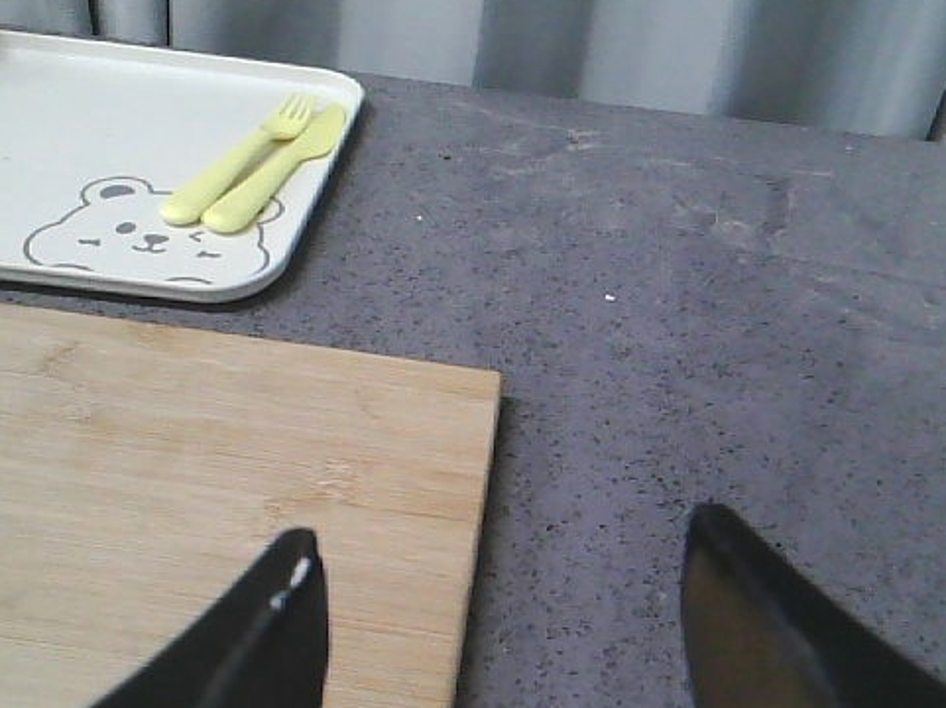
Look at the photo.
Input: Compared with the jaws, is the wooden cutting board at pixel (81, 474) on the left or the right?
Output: Left.
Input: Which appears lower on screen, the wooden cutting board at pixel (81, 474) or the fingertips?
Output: The fingertips.
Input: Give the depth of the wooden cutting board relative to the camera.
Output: About 0.335 meters.
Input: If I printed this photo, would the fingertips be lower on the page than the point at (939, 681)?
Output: No.
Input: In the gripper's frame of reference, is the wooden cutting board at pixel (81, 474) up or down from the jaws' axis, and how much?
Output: Down: 0.095 meters.
